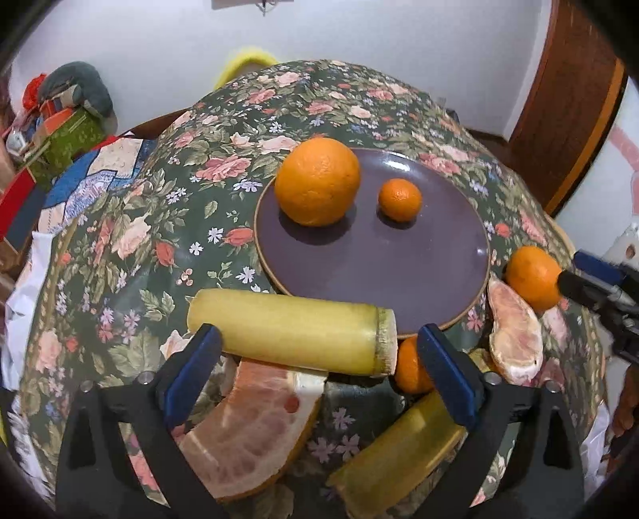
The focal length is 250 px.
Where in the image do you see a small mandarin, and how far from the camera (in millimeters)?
[400,199], 185 millimeters

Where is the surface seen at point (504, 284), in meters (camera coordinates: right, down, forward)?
(0.152, 0.022, 0.160)

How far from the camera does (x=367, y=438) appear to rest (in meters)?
0.105

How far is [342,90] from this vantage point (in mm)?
413

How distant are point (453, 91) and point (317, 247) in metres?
1.880

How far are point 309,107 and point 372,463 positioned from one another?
446 millimetres

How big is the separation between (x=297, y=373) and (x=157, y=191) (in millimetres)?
223

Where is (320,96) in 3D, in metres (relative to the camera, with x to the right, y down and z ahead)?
(-0.001, -0.300, 0.387)

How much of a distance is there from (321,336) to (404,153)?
261mm

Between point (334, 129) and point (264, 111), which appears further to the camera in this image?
point (264, 111)

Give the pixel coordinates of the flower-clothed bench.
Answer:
(119, 248)

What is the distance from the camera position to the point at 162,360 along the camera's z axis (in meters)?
0.118

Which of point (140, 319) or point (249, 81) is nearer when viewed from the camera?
point (140, 319)

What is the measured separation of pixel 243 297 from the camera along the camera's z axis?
0.402 feet

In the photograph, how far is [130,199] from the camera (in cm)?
19.1

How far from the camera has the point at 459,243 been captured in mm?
186

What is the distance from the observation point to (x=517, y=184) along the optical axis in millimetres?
282

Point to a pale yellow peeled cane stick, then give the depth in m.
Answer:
[293,333], 0.106 m

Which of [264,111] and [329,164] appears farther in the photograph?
[264,111]

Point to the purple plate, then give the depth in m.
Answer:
[359,279], 0.169 m

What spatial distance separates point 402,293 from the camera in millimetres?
163
